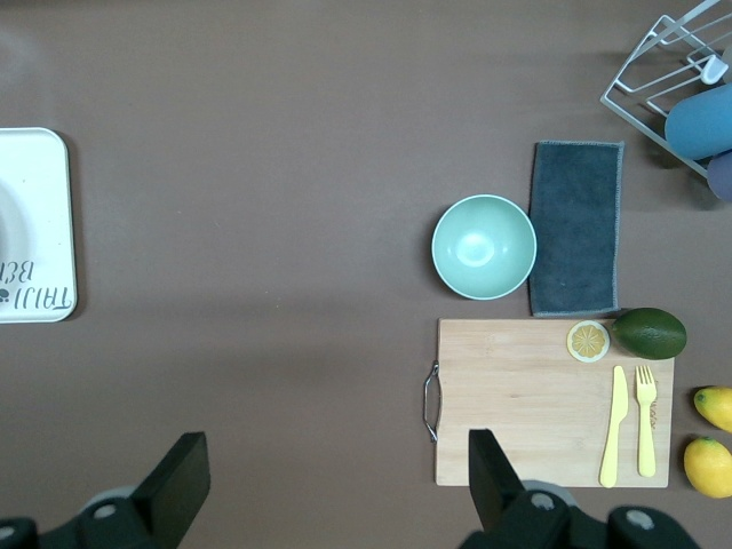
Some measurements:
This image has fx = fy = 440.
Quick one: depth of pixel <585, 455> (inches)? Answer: 24.2 in.
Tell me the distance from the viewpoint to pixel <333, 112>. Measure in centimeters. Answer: 59.9 cm.
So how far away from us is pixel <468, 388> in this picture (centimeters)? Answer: 61.1 cm.
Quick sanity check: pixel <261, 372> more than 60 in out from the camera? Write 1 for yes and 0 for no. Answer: 0
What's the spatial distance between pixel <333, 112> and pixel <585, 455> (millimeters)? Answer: 589 mm.
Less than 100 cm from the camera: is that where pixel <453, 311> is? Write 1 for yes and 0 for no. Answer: 1
